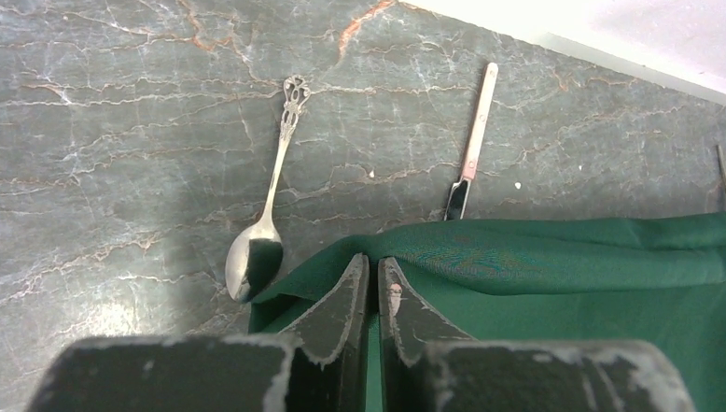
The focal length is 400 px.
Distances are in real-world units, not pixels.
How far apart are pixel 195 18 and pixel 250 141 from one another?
0.287 feet

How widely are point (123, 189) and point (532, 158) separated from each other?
0.350 metres

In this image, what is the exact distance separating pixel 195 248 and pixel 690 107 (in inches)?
25.57

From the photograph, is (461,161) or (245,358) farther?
(461,161)

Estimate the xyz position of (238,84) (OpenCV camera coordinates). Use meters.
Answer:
(-0.085, -0.083, 0.280)

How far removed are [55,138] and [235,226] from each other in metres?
0.110

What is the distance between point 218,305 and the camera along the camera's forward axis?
0.263 meters

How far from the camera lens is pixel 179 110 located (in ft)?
0.864

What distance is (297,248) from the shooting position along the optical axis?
288mm

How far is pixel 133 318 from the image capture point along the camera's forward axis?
9.56 inches

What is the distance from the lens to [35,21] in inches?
9.27

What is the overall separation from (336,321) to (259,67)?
0.802 ft

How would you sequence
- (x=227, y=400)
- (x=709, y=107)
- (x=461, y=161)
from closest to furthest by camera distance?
(x=227, y=400) → (x=461, y=161) → (x=709, y=107)

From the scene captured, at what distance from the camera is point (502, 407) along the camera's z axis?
0.030 m

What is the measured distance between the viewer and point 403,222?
0.328 metres

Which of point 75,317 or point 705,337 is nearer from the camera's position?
point 75,317

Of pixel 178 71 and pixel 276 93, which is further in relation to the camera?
pixel 276 93

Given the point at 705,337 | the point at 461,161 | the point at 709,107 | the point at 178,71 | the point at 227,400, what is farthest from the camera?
the point at 709,107

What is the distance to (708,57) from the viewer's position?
0.501 m

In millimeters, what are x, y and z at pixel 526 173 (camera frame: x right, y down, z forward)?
(162, -32, 392)

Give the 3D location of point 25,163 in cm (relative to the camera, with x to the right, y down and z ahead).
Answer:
(-18.5, -2.3, 22.8)

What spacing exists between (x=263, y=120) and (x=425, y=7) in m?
0.183

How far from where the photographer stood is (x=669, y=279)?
0.318 m
